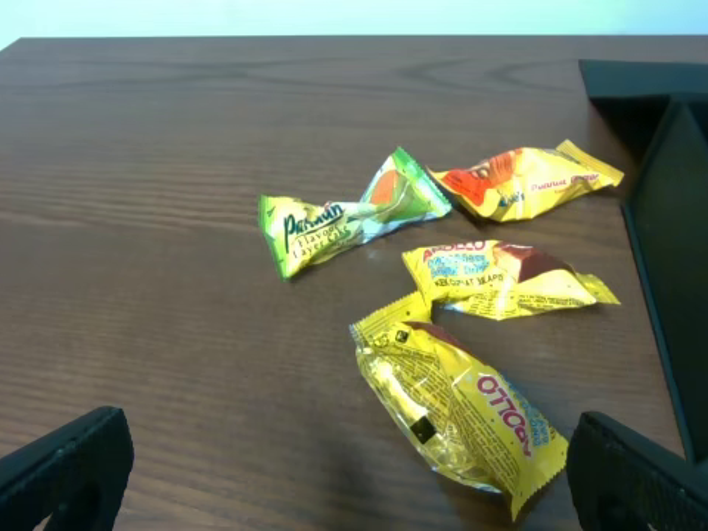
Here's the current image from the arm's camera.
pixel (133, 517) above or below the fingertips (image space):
below
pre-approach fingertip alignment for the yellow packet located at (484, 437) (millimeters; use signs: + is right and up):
[59, -80]
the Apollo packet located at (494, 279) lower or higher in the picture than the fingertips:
higher
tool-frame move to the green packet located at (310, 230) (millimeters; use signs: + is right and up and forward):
[-21, -37, 202]
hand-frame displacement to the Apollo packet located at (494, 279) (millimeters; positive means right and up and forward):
[83, -51, 164]
